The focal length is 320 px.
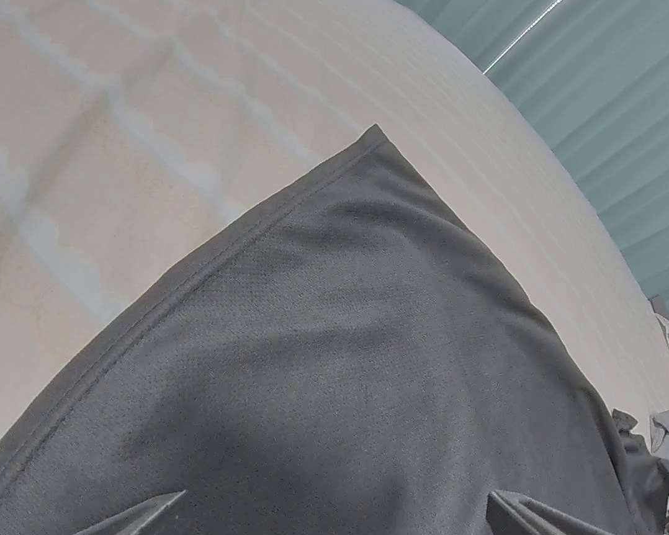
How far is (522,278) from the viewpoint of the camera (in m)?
0.299

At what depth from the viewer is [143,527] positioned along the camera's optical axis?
5.5cm

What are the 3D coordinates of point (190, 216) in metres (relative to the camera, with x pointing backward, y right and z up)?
(-0.147, -0.067, 0.026)

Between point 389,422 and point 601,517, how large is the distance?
0.262 meters

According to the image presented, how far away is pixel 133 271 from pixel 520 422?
0.248m

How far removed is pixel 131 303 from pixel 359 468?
0.116m

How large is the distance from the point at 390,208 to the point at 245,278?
116mm

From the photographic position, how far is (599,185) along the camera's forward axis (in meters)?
1.162

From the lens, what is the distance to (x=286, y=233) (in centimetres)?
16.6

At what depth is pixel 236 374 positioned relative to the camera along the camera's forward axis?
4.57 inches

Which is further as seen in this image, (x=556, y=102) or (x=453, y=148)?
(x=556, y=102)

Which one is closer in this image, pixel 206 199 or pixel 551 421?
pixel 206 199

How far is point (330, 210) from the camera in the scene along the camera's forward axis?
0.620ft

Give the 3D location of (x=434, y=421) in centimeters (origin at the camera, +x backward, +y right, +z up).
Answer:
(-15.1, 5.3, -7.8)

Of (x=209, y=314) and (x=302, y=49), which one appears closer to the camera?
(x=209, y=314)

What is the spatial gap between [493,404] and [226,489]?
0.169m

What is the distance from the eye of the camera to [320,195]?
19.4 cm

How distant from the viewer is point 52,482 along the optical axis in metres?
0.064

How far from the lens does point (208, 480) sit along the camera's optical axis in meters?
0.090

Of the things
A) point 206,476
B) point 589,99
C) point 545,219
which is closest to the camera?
point 206,476

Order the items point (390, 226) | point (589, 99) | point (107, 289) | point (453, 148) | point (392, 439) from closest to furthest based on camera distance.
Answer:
1. point (107, 289)
2. point (392, 439)
3. point (390, 226)
4. point (453, 148)
5. point (589, 99)

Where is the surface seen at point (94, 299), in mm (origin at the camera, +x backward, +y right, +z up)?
(-107, -93, -8)

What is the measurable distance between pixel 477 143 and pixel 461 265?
305 millimetres
